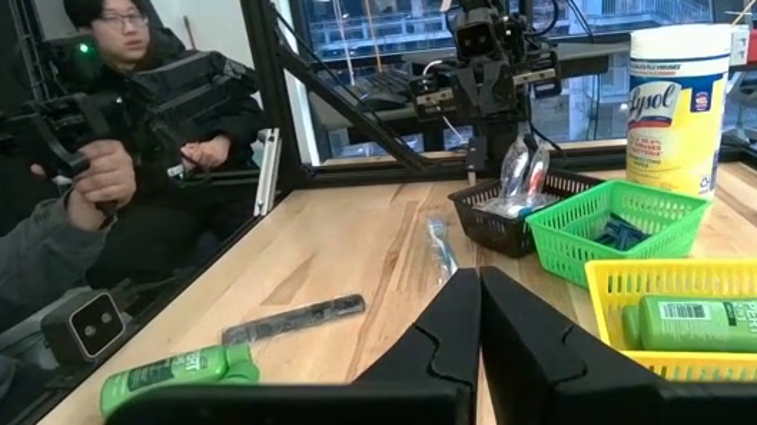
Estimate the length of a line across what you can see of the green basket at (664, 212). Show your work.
Physical span: about 17.4 cm
Edge pixels: (539, 251), (707, 200)
Span in the image = sqrt((707 - 539)^2 + (251 - 200)^2) = 176 px
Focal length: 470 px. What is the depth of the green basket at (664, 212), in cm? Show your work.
Distance from the camera = focal length * physical span / span in the image = 470 * 17.4 / 176 = 46.5 cm
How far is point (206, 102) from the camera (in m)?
0.892
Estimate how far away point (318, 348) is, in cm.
39.3
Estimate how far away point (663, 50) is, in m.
0.531
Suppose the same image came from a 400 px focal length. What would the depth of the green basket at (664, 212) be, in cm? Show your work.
Distance from the camera = focal length * physical span / span in the image = 400 * 17.4 / 176 = 39.5 cm
